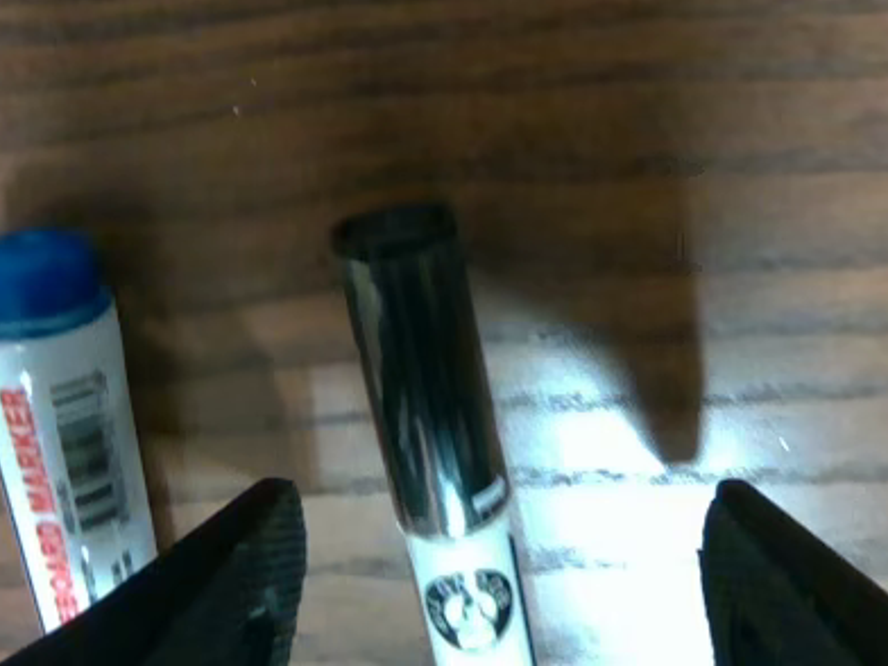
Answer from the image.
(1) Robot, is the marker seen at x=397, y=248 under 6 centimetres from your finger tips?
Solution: yes
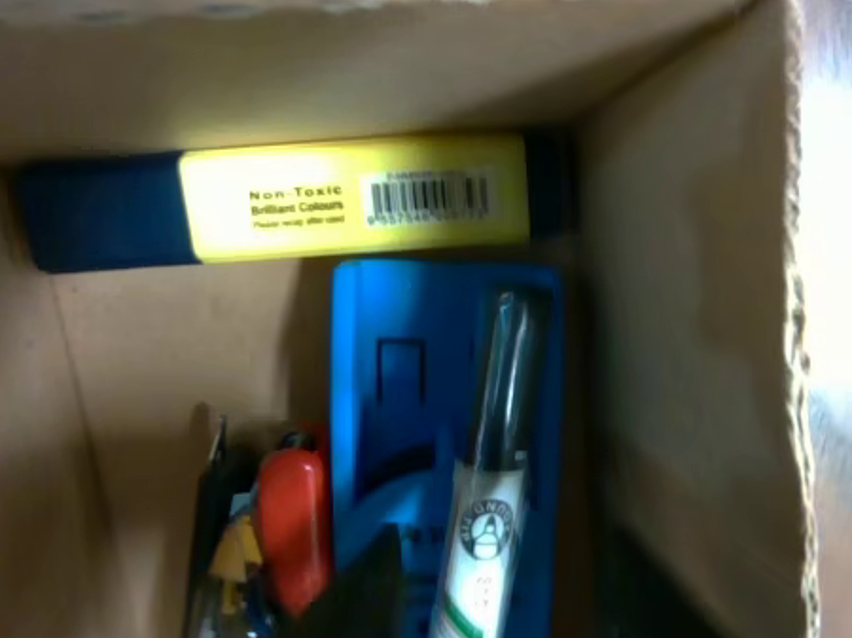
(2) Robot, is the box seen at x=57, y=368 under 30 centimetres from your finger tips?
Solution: yes
